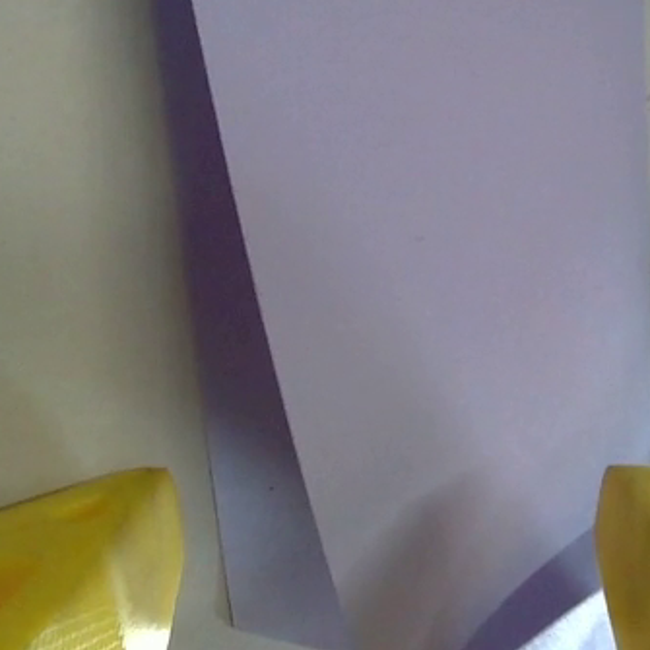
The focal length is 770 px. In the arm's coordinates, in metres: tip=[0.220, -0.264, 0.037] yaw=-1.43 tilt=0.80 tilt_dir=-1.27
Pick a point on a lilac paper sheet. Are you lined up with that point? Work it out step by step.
Lilac paper sheet: pixel (420, 37)
Where the gripper would land if it went straight down: (277, 434)
Offset right in the picture: about 0.021 m
Offset up in the picture: about 0.054 m
Picture right, in the arm's axes = (cos(yaw), sin(yaw)) = (cos(-1.43), sin(-1.43)) = (0.140, -0.990)
Picture up, in the arm's axes = (-sin(yaw), cos(yaw)) = (0.990, 0.140)
Move = offset right * picture right + offset up * picture up = 0.021 * (0.140, -0.990) + 0.054 * (0.990, 0.140) = (0.056, -0.013) m
Goal = tip + move = (0.220, -0.264) + (0.056, -0.013) = (0.276, -0.277) m
Length of the move = sqrt(0.056^2 + (-0.013)^2) = 0.057 m
Lined up (within 0.02 m)? 0.057 >= 0.02, so no
